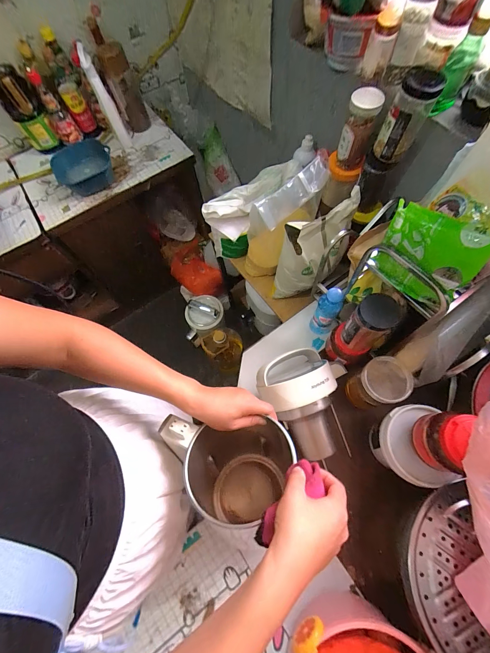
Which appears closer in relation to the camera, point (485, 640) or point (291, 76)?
point (485, 640)

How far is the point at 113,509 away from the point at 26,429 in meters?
0.203

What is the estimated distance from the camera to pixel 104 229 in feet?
3.309

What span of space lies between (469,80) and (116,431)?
82.1 centimetres

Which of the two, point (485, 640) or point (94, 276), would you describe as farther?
point (94, 276)

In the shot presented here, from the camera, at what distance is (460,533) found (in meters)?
0.414

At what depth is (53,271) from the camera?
3.611ft

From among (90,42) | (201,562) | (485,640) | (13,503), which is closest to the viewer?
(13,503)

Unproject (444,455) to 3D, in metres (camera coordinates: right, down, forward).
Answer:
(0.290, 0.187, 0.397)

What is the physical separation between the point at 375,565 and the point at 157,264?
1.305m

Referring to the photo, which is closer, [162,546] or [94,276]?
[162,546]

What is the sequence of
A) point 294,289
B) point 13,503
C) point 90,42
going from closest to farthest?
point 13,503, point 294,289, point 90,42

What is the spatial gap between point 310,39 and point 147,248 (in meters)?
0.913

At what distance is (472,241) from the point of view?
0.342m

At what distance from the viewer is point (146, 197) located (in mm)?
1033

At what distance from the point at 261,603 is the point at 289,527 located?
61 mm

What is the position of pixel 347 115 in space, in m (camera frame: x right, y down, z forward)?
(0.204, -0.420, 0.542)

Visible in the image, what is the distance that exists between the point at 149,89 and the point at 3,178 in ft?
2.264

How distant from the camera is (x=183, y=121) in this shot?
1.095 m

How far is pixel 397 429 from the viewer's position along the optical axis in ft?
1.594

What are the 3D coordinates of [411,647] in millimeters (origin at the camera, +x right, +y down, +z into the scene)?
(226, 436, 370)

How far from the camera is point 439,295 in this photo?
404 millimetres

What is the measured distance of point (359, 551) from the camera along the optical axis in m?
0.535
